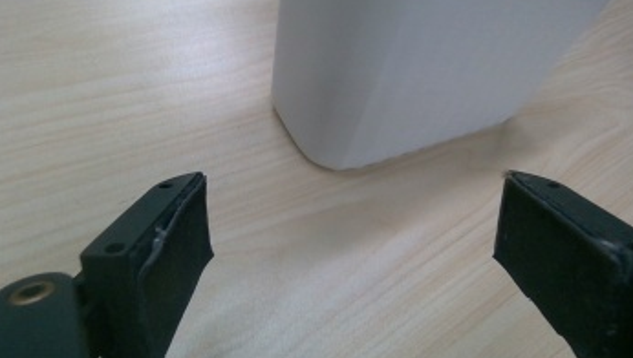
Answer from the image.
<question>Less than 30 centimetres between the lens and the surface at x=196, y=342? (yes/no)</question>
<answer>Yes.</answer>
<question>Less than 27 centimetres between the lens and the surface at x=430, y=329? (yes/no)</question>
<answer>Yes.</answer>
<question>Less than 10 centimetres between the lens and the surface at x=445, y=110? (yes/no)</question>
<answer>No.</answer>
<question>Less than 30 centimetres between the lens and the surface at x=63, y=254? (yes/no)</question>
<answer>Yes.</answer>
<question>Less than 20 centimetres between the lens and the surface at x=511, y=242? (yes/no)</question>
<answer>Yes.</answer>
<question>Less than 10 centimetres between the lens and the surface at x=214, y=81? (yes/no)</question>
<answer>No.</answer>
